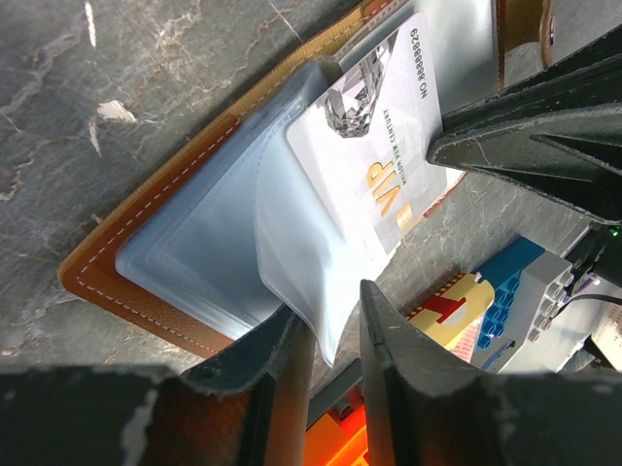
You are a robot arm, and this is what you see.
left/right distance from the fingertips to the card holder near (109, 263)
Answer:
I'd say 2.2 inches to the left.
